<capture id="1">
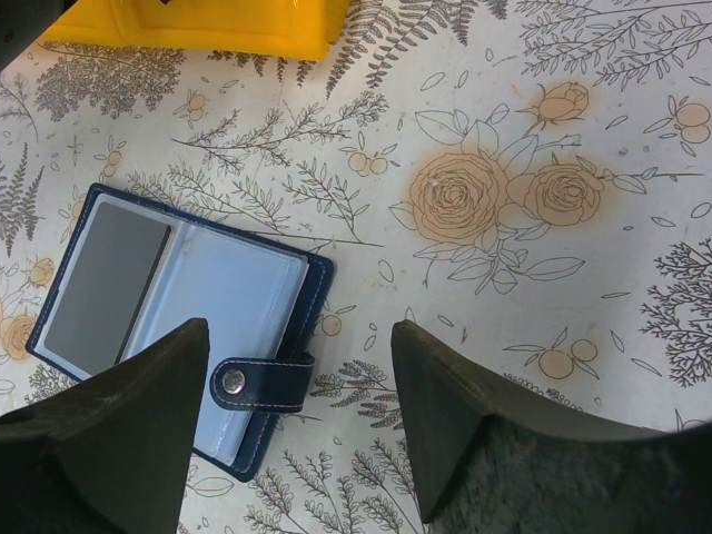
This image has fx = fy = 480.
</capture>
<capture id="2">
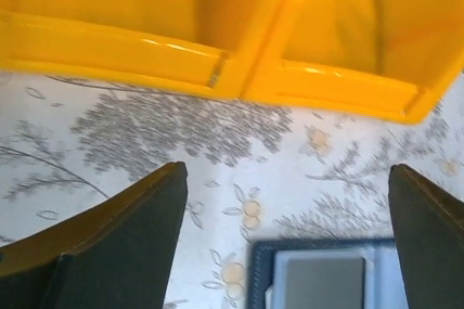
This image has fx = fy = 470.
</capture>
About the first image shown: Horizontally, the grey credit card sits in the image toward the left.
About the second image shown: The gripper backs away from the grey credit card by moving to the left.
